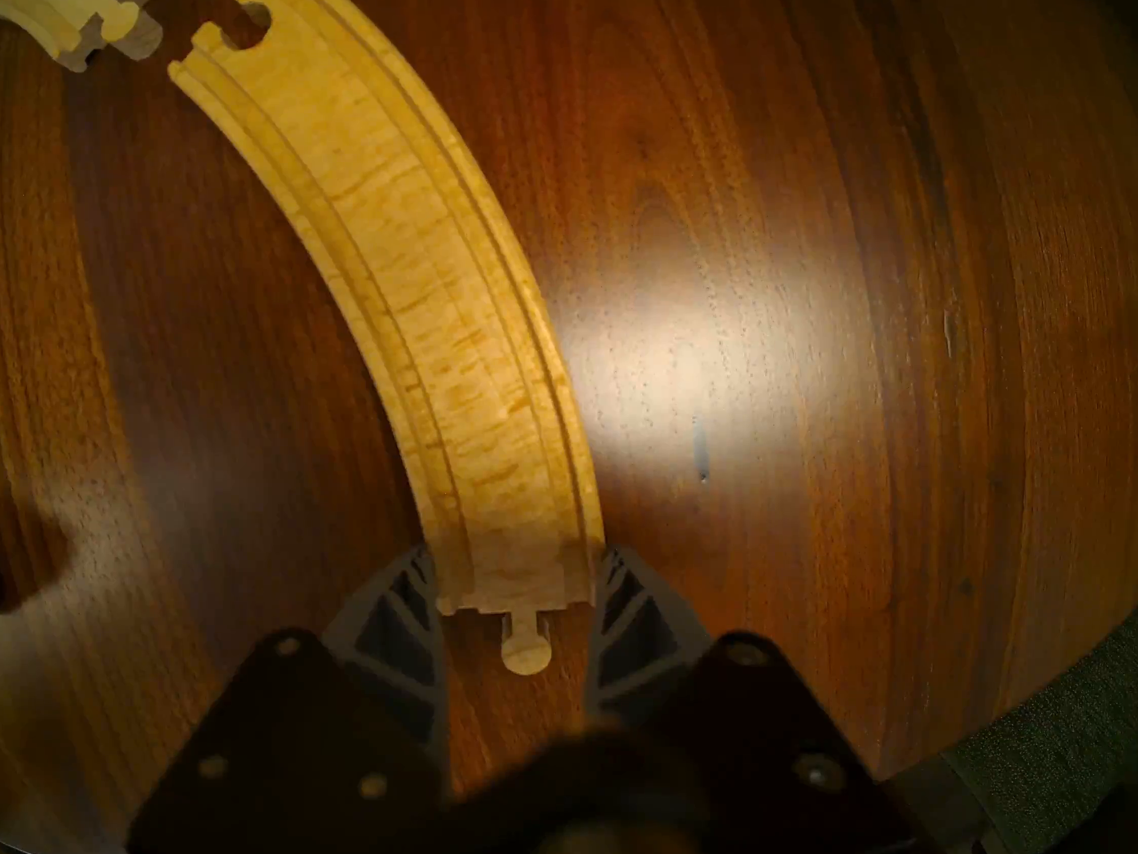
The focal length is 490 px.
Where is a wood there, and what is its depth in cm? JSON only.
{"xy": [327, 112], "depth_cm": 9.4}
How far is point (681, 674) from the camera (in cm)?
7.0
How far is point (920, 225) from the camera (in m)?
0.111
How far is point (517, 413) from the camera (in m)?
0.103
